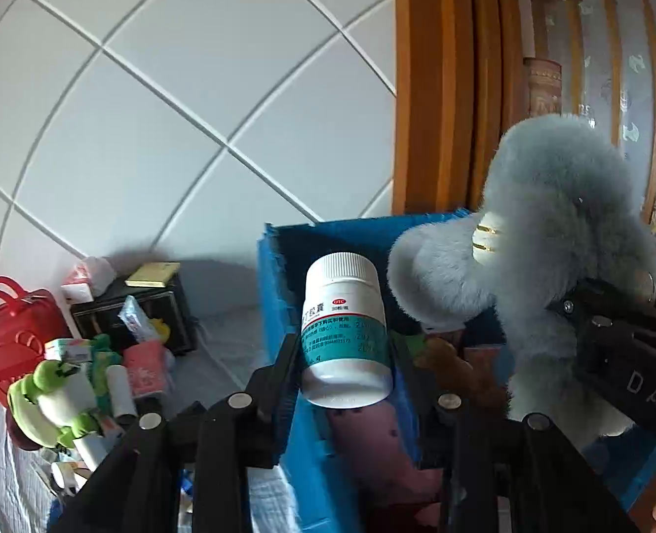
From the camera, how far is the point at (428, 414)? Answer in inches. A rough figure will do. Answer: Roughly 3 inches from the viewpoint.
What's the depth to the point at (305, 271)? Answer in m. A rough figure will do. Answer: 0.55 meters from the camera.
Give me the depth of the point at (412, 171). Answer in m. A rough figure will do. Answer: About 0.73 meters from the camera.
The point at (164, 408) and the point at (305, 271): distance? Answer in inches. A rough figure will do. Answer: Roughly 15 inches.
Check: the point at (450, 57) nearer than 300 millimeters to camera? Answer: No
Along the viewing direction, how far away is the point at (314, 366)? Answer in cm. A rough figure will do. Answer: About 10 centimeters.
